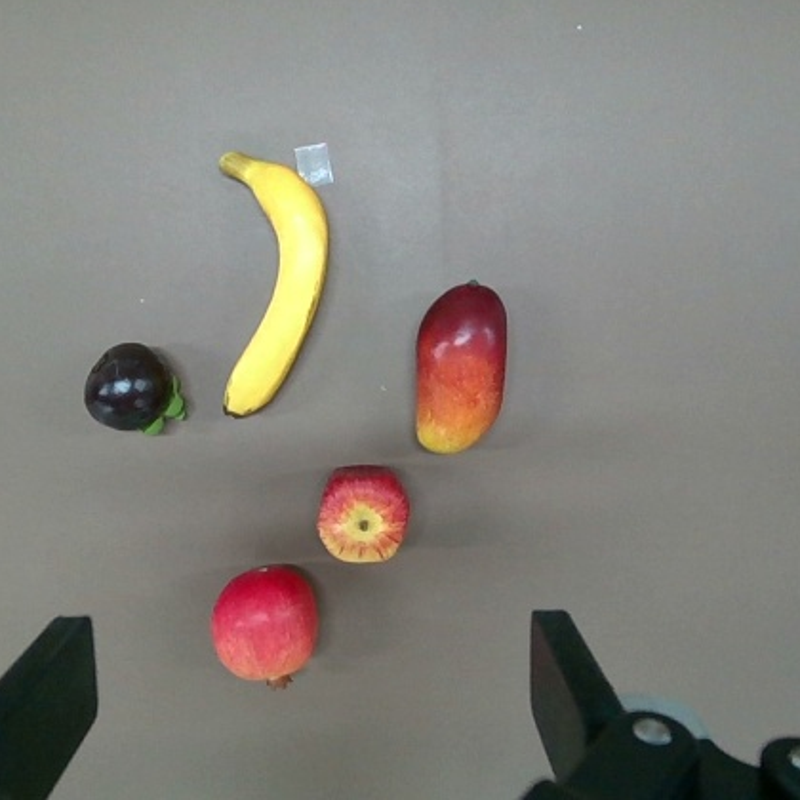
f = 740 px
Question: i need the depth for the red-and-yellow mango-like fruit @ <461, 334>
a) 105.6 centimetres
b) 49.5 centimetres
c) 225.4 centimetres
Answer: b

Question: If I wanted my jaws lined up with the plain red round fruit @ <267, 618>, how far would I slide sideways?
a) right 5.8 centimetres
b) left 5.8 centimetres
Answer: b

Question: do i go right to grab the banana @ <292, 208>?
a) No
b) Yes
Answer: a

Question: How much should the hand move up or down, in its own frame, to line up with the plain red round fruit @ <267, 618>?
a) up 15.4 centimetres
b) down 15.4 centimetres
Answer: b

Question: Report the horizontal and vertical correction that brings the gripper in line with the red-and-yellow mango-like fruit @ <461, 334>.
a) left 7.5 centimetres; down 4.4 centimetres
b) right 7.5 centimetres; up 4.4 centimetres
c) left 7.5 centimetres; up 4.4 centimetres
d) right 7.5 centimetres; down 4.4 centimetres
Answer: b

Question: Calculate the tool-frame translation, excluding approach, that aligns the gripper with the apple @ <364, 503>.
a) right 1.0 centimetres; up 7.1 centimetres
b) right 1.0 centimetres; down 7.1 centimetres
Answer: b

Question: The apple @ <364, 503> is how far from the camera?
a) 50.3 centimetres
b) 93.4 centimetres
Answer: a

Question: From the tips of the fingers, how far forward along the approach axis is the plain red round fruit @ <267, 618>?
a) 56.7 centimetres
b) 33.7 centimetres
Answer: b

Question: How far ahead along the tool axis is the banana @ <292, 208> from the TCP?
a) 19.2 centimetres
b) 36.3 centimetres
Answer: b

